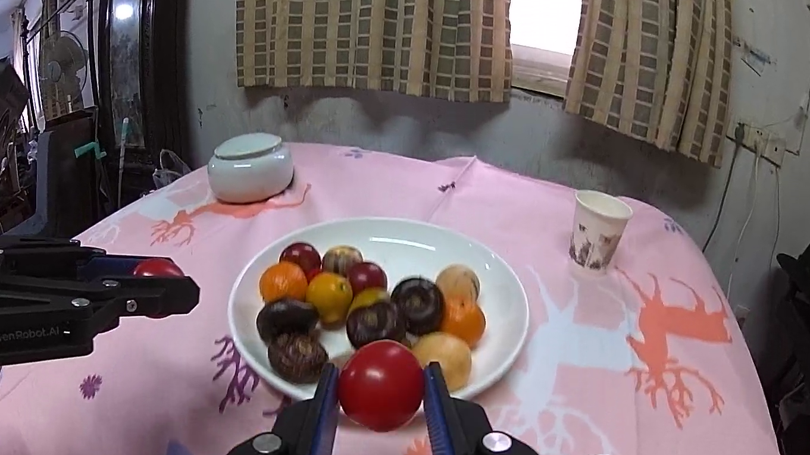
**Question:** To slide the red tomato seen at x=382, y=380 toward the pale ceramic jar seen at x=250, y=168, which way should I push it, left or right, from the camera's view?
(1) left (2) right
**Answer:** 1

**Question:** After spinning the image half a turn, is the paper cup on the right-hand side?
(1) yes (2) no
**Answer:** 2

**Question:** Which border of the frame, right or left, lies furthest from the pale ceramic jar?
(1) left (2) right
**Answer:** 2

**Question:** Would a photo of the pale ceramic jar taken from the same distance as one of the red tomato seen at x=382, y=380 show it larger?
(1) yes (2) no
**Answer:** 1

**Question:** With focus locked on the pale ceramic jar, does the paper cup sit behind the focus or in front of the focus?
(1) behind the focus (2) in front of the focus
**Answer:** 2

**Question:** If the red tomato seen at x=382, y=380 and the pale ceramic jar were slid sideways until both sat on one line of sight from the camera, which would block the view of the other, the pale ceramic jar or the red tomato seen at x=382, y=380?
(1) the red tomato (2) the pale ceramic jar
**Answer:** 1

